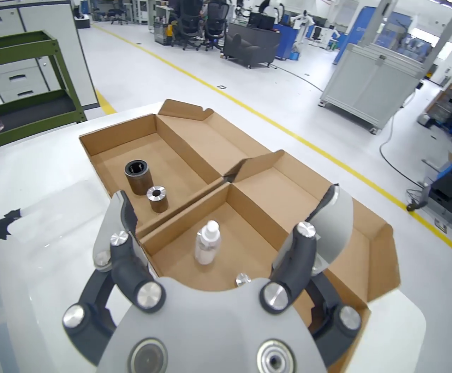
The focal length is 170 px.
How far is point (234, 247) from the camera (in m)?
0.348
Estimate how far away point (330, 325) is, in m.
0.062
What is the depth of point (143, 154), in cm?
48.2
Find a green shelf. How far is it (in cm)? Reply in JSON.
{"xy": [65, 74], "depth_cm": 69.5}
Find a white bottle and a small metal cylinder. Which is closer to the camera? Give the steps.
White bottle: pixel (208, 243), depth ≈ 24.5 cm
Small metal cylinder: pixel (157, 200), depth ≈ 34.3 cm
Comparison: 24.5 < 34.3
Answer: white bottle
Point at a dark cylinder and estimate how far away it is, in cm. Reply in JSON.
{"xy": [137, 178], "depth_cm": 35.5}
